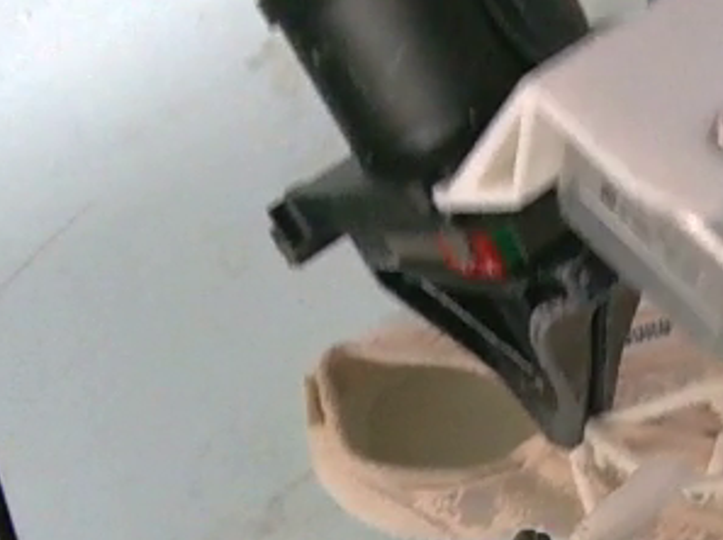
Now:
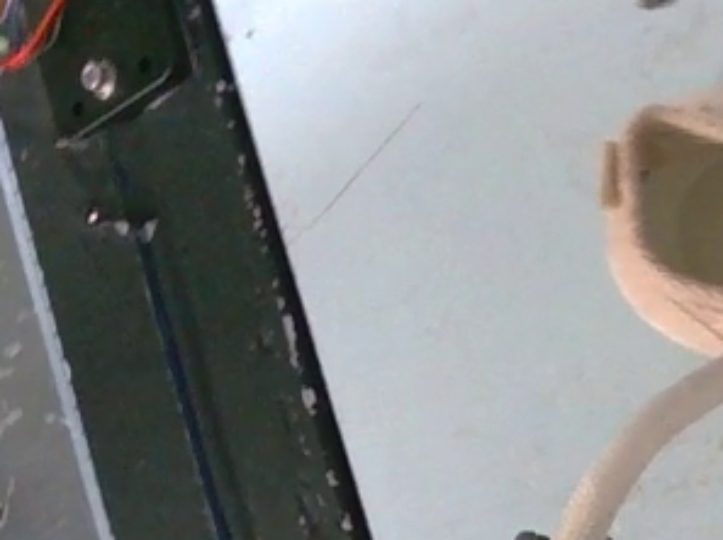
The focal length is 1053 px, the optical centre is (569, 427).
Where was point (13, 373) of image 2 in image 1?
out of view
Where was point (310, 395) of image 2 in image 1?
out of view
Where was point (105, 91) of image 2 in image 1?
out of view
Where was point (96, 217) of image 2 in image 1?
out of view
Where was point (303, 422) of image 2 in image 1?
out of view
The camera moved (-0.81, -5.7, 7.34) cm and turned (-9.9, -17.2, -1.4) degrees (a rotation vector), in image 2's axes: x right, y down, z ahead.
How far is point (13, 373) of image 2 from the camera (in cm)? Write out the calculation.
Match in image 1: out of view, so can't triangulate
Depth by eye ≈ 45.9 cm
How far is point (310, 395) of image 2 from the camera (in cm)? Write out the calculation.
Match in image 1: out of view, so can't triangulate
Depth by eye ≈ 39.3 cm
